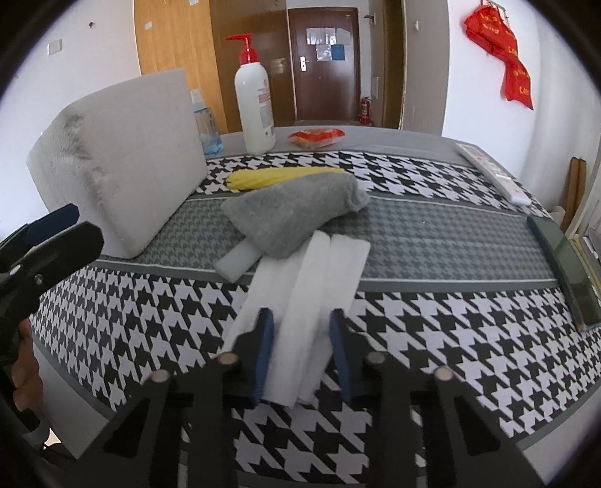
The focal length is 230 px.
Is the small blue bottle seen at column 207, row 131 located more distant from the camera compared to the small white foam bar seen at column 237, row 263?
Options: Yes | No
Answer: Yes
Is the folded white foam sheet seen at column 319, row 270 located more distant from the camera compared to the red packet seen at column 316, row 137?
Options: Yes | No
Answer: No
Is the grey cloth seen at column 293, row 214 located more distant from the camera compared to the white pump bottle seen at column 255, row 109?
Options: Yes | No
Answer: No
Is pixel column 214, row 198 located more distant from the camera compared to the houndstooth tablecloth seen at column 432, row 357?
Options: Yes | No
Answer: Yes
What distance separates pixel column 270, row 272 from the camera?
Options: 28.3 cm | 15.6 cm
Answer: 15.6 cm
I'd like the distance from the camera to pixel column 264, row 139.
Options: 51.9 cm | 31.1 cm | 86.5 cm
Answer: 31.1 cm
